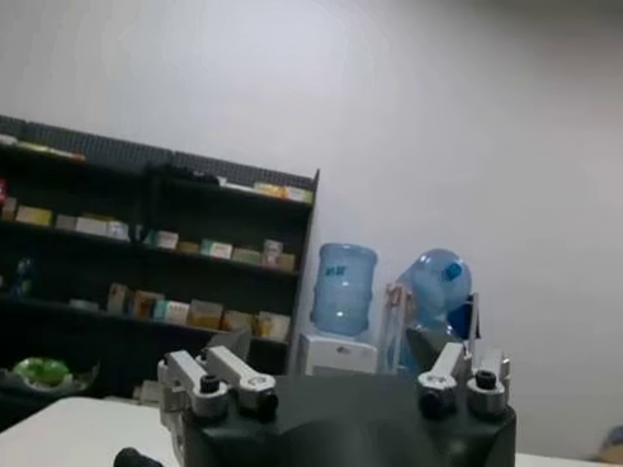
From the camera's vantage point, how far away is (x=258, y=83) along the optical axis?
7.396 feet

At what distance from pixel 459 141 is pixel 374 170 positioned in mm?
534

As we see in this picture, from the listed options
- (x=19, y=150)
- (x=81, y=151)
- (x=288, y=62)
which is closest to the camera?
(x=19, y=150)

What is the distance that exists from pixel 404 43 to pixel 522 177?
3.346 ft

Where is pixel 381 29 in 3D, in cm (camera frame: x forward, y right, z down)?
(239.4, 40.2, -116.9)

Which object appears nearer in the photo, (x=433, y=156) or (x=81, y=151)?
(x=81, y=151)

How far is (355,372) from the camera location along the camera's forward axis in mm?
1683

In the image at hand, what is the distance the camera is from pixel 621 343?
2281 millimetres

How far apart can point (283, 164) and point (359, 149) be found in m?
0.424

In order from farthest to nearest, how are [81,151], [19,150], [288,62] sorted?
1. [288,62]
2. [81,151]
3. [19,150]

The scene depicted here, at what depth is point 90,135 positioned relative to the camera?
6.831ft

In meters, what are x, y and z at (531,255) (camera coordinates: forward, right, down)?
(2.295, 1.221, 0.123)

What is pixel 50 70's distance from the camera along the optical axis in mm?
2128

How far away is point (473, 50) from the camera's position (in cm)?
244.8

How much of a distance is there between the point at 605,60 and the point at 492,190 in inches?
46.58

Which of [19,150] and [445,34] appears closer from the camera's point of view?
[19,150]

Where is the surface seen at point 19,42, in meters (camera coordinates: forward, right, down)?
(2.131, -1.493, -0.975)

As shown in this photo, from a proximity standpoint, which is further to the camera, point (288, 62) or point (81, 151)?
point (288, 62)

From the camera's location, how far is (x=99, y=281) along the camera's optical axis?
197.8 centimetres

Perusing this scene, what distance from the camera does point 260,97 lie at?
2245 mm

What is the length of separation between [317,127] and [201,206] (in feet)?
2.464

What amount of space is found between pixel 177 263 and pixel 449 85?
1.797m

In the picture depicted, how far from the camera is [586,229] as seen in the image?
7.749ft
